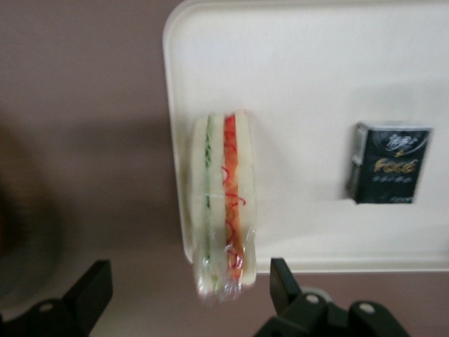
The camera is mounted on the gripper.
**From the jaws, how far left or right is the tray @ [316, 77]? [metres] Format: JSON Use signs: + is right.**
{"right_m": 0.092}

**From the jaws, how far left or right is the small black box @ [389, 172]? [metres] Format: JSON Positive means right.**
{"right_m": 0.158}

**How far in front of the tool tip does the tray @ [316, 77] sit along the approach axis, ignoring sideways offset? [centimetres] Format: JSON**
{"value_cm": 9.7}

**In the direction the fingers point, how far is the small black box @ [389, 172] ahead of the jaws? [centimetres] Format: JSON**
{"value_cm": 8.5}

